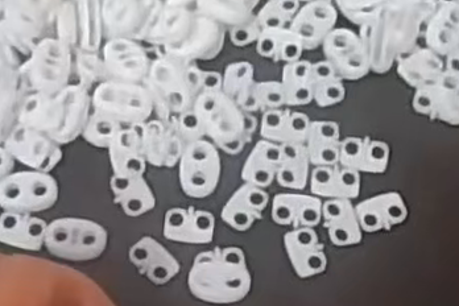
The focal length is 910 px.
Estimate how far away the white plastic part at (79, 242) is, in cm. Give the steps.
Edge pixels: (43, 240), (107, 240)
Actual size: about 2.4 cm
Apparent size = 107 - 43 = 64 px
Distance = focal length * actual size / apparent size = 910 * 2.4 / 64 = 34.1 cm
